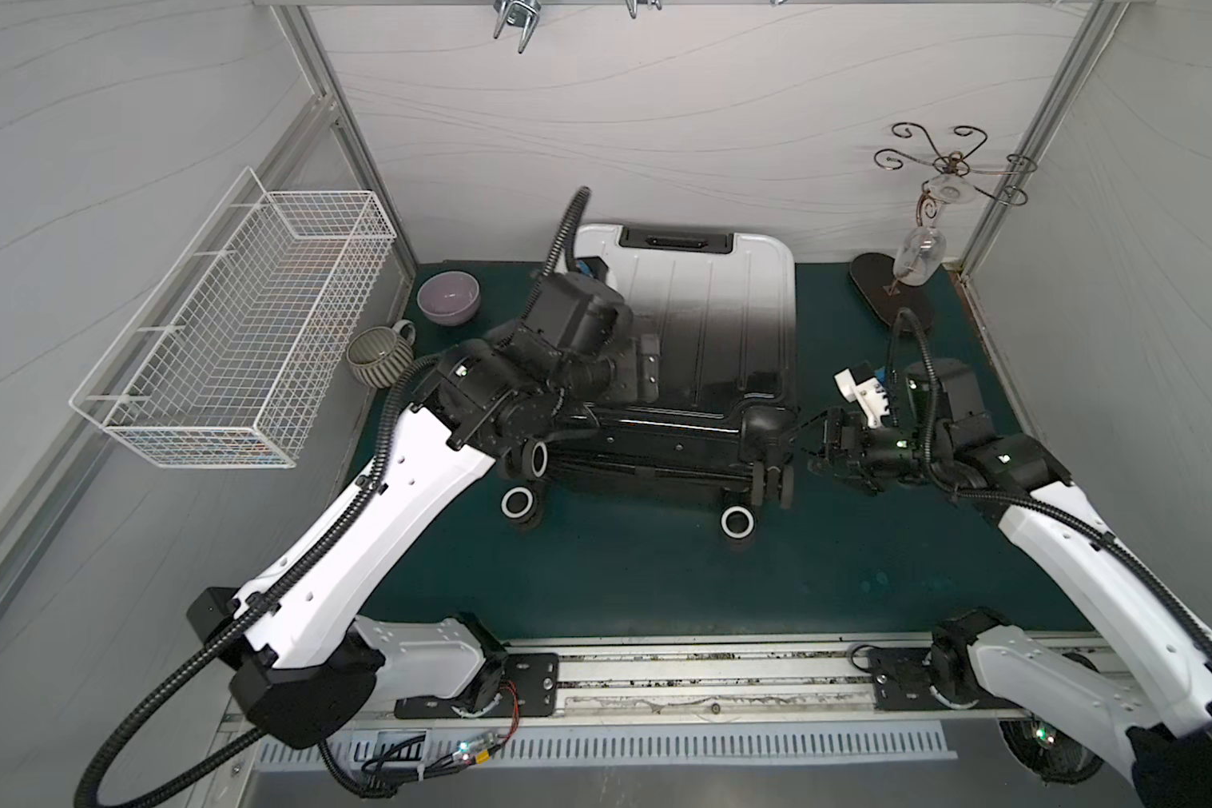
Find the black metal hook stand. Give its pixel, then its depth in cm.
(898, 304), 116.8 cm
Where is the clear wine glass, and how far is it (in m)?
(921, 254), 1.003 m
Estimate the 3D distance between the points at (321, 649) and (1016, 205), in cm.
124.5
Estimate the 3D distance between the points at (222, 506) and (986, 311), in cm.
135.2
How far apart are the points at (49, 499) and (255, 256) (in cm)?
34.5
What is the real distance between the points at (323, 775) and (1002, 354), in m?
1.26
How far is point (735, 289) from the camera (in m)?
0.90
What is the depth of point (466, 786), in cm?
68.7
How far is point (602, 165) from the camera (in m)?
1.10
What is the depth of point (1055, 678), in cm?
55.5
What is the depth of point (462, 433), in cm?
41.2
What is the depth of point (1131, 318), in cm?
84.0
